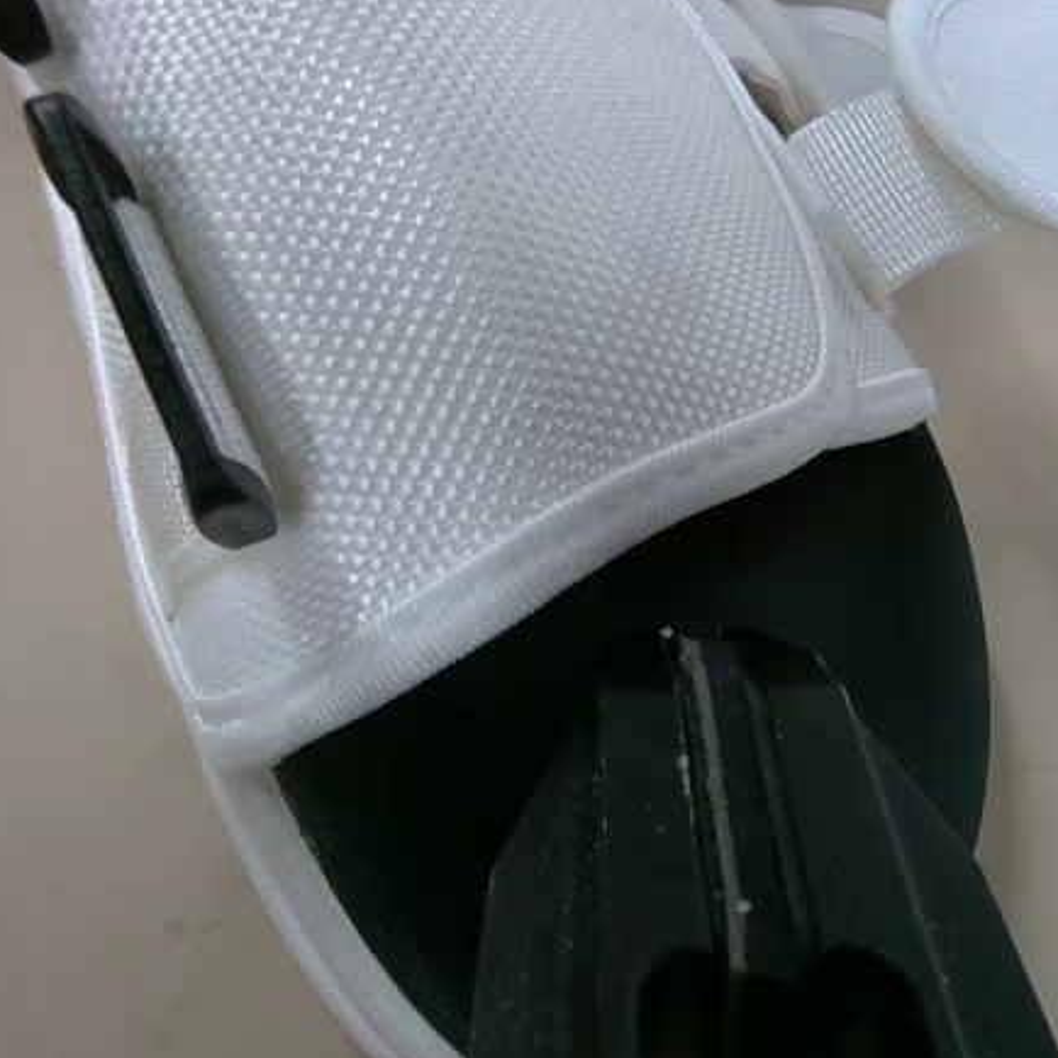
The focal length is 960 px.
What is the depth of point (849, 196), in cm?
11.7
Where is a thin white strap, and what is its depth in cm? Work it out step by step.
Pixel: (908, 210)
Edge pixels: (851, 105), (939, 259)
Span in pixels = sqrt((939 - 851)**2 + (259 - 105)**2) = 177 px
Physical span ~ 2.2 cm
Distance from the camera = focal length * physical span / span in pixels = 960 * 2.2 / 177 = 11.9 cm
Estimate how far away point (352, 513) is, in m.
0.074
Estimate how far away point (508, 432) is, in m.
0.077
